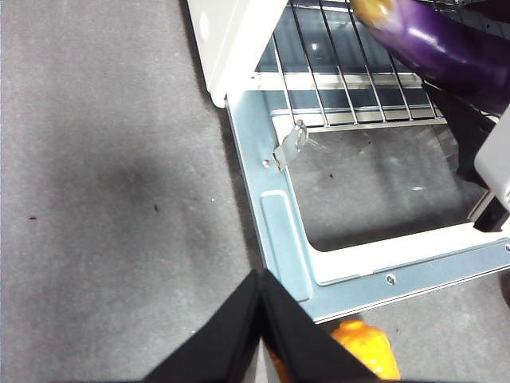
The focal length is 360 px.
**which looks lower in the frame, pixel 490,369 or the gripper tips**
Pixel 490,369.

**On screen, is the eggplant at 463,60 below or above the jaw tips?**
Above.

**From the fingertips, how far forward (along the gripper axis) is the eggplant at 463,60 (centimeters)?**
About 12.2 centimeters.

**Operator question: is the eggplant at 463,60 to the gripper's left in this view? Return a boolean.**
False

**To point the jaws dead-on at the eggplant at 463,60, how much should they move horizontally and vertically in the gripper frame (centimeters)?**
11.8 centimeters to the right; 6.9 centimeters up.

